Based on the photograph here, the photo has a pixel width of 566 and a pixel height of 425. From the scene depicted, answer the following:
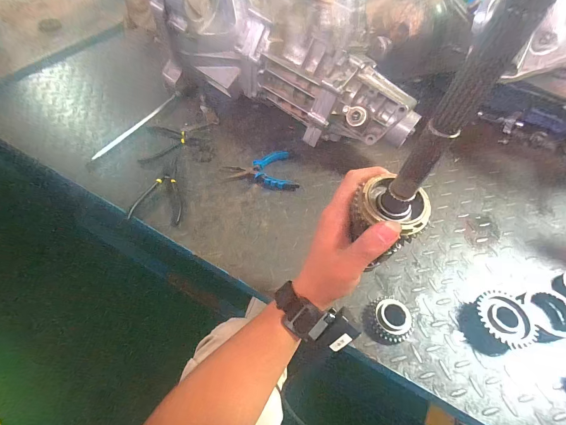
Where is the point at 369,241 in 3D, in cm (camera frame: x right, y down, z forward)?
(7.3, 2.5, 23.6)

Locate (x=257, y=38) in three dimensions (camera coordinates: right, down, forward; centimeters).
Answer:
(-4.7, -32.6, 51.4)

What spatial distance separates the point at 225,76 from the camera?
580 millimetres

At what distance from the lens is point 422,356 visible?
1.286 ft

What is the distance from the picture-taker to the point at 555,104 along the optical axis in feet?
1.999

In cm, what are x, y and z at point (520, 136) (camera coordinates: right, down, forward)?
(54.5, -17.5, 63.2)

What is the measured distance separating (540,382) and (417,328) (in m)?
0.162

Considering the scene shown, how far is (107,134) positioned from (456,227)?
0.753 meters

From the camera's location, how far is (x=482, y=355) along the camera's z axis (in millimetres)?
392

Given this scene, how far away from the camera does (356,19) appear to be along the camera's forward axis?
1.598 feet

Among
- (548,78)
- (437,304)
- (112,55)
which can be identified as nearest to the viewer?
(437,304)

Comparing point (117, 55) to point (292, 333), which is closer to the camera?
point (292, 333)

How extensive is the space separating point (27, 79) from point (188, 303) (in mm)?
726

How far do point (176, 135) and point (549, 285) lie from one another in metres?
0.747

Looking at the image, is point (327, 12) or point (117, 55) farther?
point (117, 55)

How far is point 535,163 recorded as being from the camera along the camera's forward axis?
60.1 cm

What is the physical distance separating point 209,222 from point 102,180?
0.229 metres

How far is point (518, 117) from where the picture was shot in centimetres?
62.6

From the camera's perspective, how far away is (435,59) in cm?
63.6

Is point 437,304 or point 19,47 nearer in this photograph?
point 437,304

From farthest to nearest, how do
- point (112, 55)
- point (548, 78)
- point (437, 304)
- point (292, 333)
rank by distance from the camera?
point (112, 55) → point (548, 78) → point (437, 304) → point (292, 333)

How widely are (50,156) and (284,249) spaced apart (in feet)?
1.645

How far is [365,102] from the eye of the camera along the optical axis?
0.520 metres
